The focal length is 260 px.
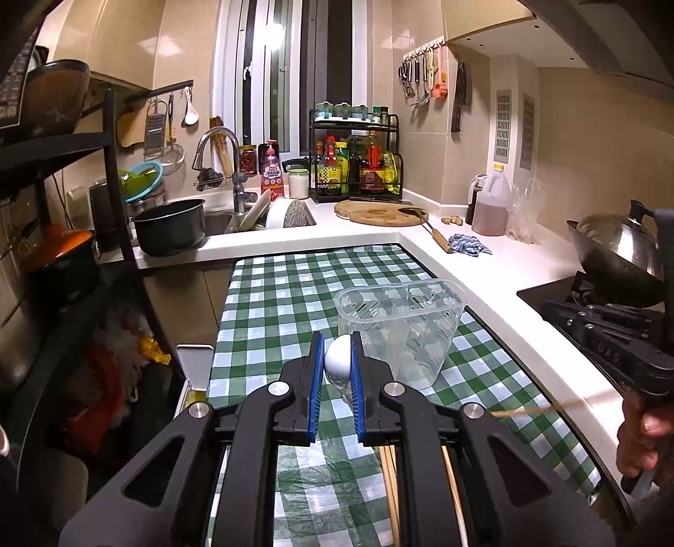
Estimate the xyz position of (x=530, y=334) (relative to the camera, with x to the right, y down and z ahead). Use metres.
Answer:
(0.321, 0.101, 0.338)

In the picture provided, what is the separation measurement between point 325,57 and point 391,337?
1356mm

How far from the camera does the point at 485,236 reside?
76.3 cm

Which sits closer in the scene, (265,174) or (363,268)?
(363,268)

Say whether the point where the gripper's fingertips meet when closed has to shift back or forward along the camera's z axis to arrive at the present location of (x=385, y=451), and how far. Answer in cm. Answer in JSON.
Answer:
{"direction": "forward", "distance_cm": 11.5}

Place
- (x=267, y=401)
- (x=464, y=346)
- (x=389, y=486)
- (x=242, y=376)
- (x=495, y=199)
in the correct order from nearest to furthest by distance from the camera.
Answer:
1. (x=267, y=401)
2. (x=389, y=486)
3. (x=242, y=376)
4. (x=464, y=346)
5. (x=495, y=199)

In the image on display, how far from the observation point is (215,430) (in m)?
0.063

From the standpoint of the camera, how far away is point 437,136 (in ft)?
2.662

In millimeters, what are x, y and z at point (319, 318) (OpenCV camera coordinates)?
(-34, 83, 476)

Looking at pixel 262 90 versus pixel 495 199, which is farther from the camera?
pixel 262 90

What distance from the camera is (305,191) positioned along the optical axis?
1120 mm

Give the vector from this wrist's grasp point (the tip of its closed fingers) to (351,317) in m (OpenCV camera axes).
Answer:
(0.014, 0.008, 0.119)

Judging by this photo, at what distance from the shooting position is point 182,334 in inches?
29.48

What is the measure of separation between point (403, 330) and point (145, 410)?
78.2 centimetres

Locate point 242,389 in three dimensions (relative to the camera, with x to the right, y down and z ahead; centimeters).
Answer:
(-13.5, 16.4, 32.4)

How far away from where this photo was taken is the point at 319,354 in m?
0.104

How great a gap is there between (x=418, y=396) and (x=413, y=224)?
795mm

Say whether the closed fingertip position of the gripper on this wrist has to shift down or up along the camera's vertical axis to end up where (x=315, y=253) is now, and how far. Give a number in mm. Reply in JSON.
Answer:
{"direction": "up", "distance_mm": 93}

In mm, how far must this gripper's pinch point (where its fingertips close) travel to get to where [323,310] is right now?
369

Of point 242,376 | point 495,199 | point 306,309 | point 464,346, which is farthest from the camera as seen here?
point 495,199

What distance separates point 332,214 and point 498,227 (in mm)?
593

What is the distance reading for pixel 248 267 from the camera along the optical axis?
2.127ft

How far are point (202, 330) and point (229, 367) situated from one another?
19.42 inches

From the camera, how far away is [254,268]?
644 mm

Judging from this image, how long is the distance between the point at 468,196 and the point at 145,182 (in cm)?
124.5

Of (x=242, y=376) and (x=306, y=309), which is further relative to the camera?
(x=306, y=309)

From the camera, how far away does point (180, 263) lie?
2.068ft
